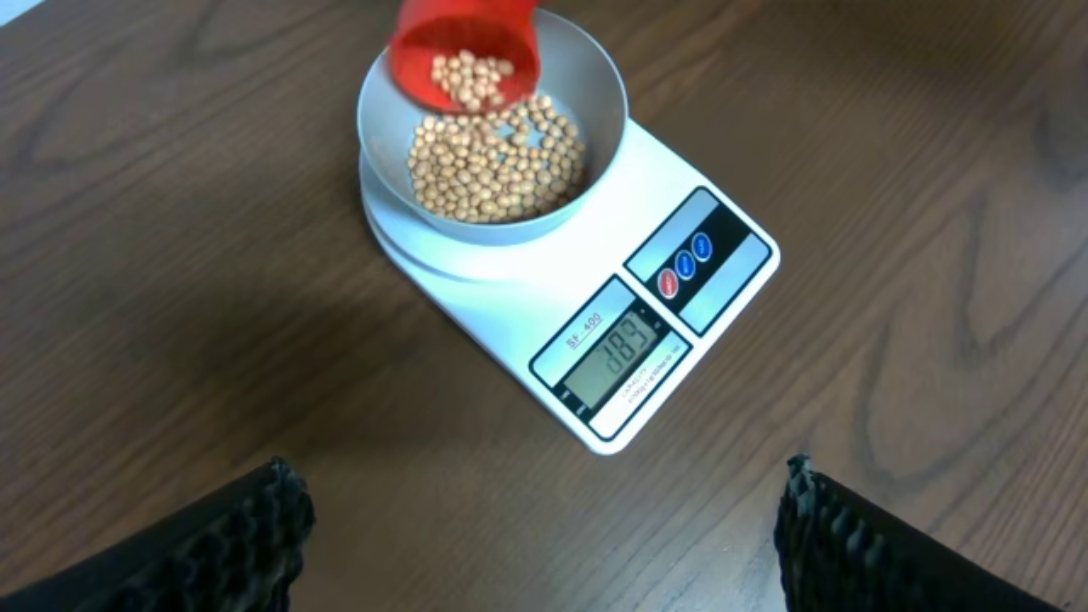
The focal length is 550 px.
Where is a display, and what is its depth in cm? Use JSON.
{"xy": [629, 339], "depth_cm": 28.0}
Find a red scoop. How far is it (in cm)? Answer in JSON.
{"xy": [425, 31], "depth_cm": 23.8}
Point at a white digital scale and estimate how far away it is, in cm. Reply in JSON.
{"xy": [599, 305], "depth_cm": 28.3}
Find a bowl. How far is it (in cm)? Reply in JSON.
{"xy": [580, 75], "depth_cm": 27.3}
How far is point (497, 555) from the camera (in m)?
0.263
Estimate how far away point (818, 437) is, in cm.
28.5
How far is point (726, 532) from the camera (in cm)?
26.9
